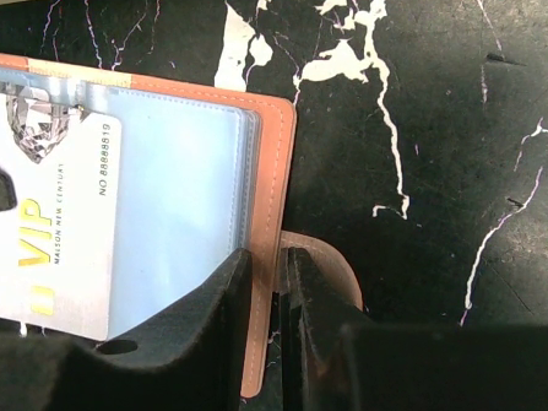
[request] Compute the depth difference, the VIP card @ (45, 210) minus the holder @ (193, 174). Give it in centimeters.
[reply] 2.5 centimeters
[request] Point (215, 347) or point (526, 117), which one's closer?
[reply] point (215, 347)
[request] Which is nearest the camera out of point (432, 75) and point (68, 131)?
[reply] point (432, 75)
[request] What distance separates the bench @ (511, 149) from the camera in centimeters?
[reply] 12.2 centimeters
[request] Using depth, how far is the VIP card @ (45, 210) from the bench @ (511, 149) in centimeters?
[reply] 15.2 centimeters
